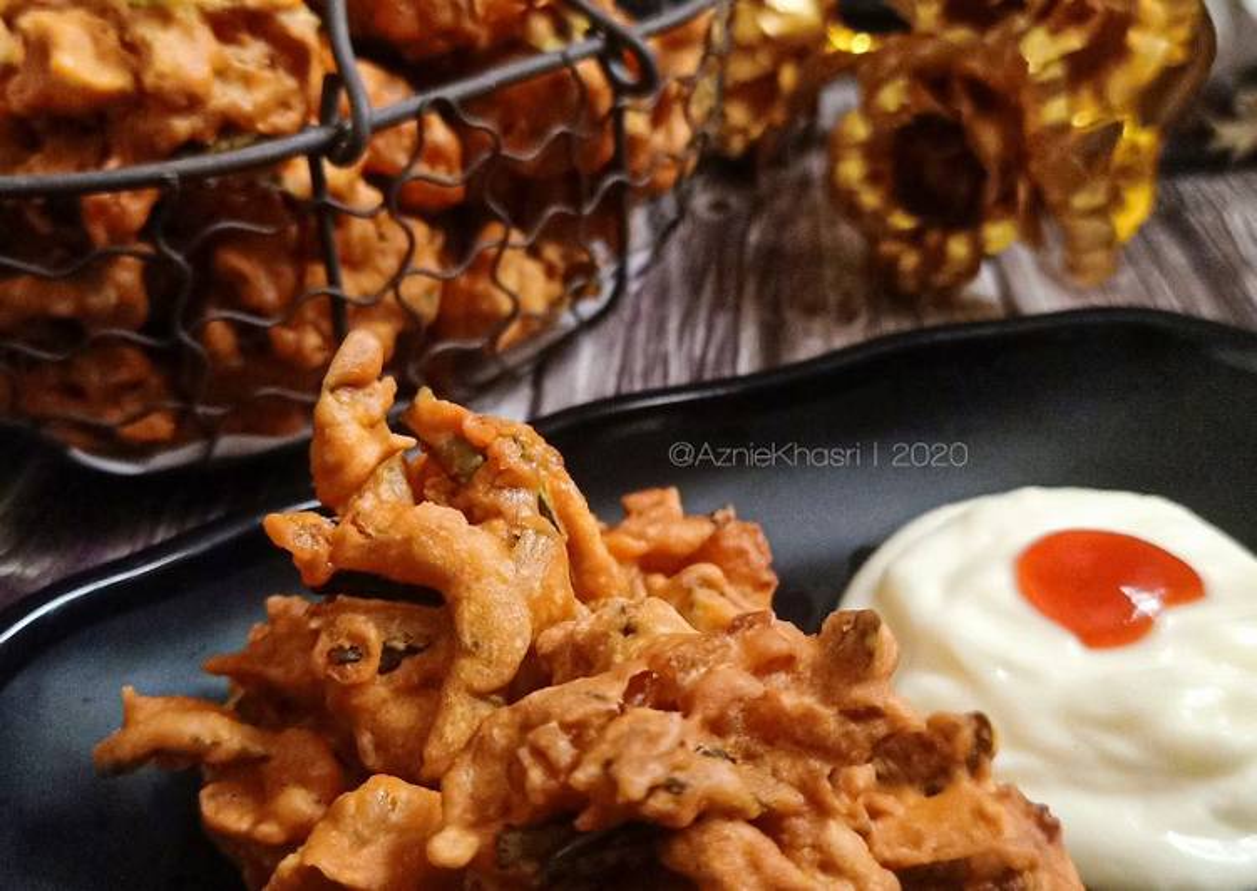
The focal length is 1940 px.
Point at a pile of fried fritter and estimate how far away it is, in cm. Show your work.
Pixel: (564, 694)
Opposite edges: (123, 694), (1053, 821)
Apparent size = sqrt((1053 - 123)^2 + (821 - 694)^2) = 939 px
True size ≈ 12.9 cm
Distance from the camera = focal length * true size / apparent size = 1940 * 12.9 / 939 = 26.7 cm
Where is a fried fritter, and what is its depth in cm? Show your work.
Pixel: (437, 530)
Opposite edges: (337, 355), (514, 677)
Apparent size = sqrt((514 - 337)^2 + (677 - 355)^2) = 367 px
True size ≈ 5.4 cm
Distance from the camera = focal length * true size / apparent size = 1940 * 5.4 / 367 = 28.5 cm
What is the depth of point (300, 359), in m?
0.37
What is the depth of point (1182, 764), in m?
0.31
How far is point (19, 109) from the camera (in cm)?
33.2
